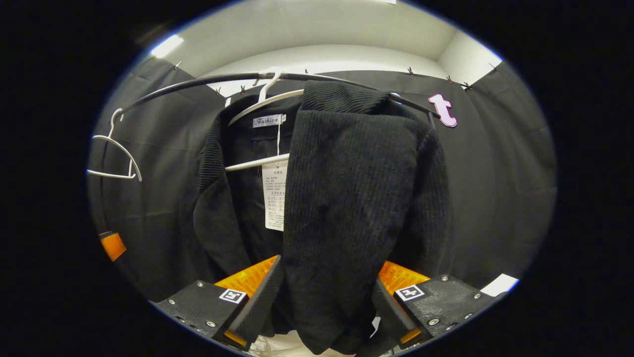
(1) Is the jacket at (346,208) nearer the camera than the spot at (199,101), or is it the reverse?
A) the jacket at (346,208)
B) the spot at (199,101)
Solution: A)
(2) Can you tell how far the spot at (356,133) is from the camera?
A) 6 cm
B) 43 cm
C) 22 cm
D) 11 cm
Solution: D)
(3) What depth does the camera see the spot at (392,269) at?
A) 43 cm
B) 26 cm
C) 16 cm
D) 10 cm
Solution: D)
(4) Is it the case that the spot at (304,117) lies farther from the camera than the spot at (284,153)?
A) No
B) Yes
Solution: A)
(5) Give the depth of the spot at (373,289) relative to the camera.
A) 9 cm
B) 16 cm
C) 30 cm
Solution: A)
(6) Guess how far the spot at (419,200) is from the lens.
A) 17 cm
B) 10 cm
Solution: B)
